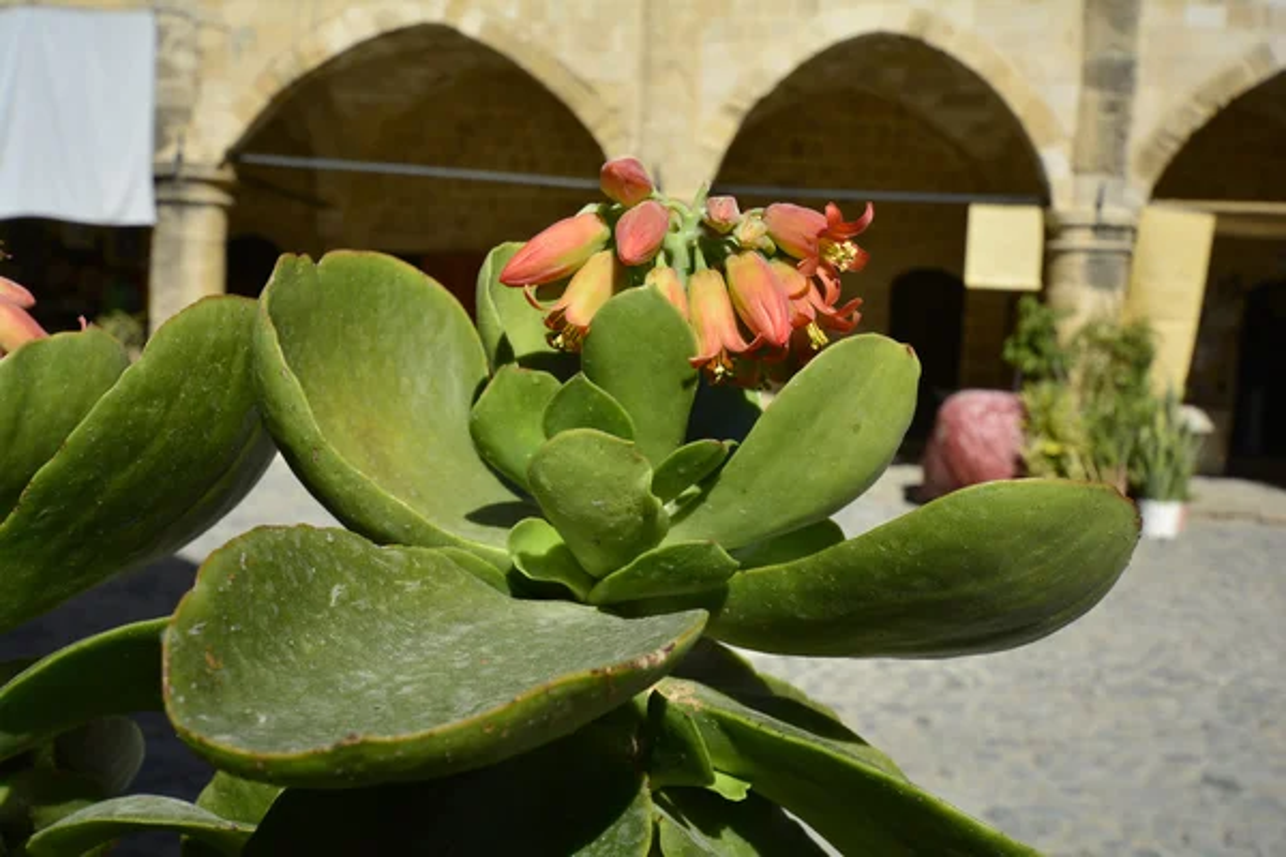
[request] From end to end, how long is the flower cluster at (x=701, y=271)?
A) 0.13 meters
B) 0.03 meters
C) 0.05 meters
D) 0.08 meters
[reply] D
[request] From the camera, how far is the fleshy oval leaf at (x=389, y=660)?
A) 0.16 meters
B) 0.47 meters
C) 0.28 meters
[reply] B
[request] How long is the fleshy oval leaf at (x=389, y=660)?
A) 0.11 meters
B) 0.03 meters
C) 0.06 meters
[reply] A
